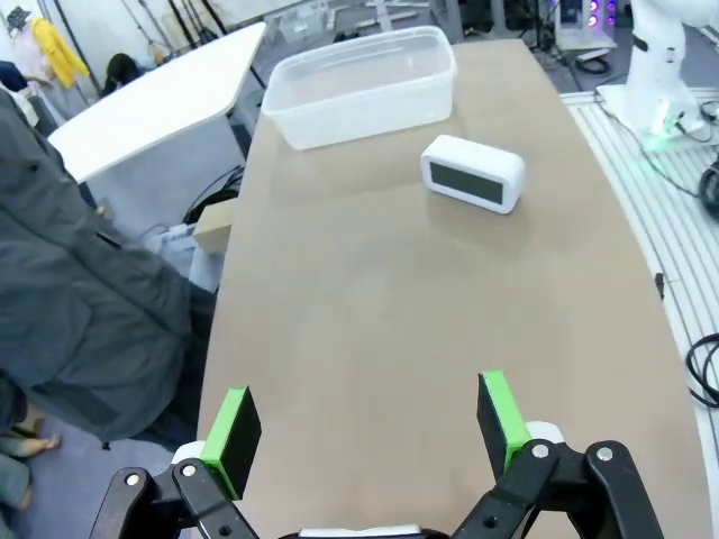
### From where the camera sits, does the surface at (174, 102) lie nearer than the surface at (349, 343)? Write 1 for yes and 0 for no.
0

### Tell me how far into the scene the surface at (671, 393) sits, measured from the camera. Tell me briefly.
Depth: 350 mm.

### How far does the surface at (629, 276) lie from the point of view of this shot? Tell me briefly.
Somewhere near 435 mm.

